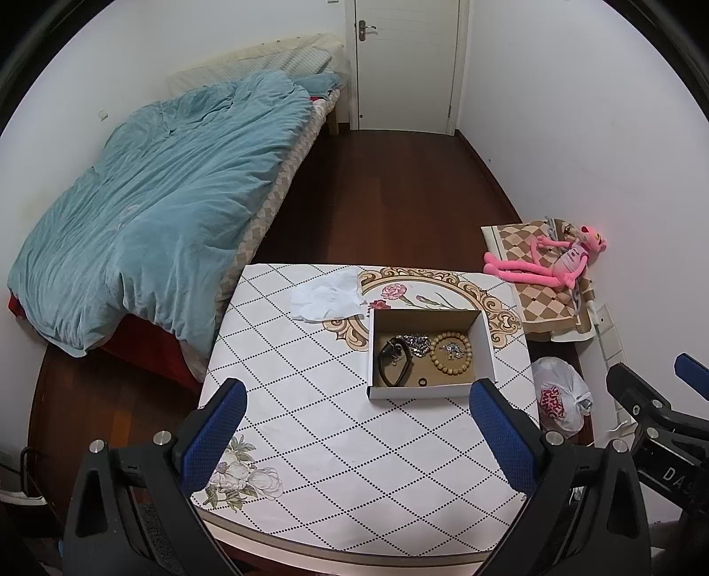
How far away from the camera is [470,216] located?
1359 mm

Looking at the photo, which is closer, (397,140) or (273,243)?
(273,243)

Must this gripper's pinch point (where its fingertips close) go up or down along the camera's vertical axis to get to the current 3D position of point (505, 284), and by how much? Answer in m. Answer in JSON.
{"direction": "up", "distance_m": 0.070}

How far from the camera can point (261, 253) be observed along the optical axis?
119.5cm

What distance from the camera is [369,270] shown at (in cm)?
53.9

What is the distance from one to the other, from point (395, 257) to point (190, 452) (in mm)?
1161

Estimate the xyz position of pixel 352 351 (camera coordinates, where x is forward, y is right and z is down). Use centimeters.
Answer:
(44.1, -0.7, 8.3)

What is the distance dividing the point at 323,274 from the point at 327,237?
762 mm

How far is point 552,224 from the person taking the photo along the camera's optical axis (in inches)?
33.68

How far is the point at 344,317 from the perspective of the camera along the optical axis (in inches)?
18.59

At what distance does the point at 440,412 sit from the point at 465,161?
1.975 metres

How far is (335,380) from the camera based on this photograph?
1.357 feet

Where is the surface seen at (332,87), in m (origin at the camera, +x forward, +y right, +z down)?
(1.414, -0.162, -1.443)

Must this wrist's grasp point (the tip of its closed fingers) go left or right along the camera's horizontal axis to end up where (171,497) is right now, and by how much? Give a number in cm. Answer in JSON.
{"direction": "left", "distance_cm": 4.6}

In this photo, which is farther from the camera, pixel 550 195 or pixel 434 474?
pixel 550 195

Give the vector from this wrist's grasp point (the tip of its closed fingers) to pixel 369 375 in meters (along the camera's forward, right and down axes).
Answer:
(0.213, 0.018, 0.062)

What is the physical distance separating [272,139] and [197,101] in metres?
1.193

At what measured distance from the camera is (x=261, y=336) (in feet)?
1.504

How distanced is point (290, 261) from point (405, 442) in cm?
96.4

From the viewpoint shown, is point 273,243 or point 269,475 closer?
point 269,475

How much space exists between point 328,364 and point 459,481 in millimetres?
279

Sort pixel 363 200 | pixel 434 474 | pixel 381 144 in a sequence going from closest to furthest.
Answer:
pixel 434 474 → pixel 363 200 → pixel 381 144

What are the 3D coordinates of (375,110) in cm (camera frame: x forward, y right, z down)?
(191.8, 16.2, -162.7)

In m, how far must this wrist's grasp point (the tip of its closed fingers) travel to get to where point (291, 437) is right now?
0.300

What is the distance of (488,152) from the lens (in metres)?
1.504

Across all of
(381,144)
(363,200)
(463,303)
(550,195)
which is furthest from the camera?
(381,144)

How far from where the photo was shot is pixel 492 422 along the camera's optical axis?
8.9 cm
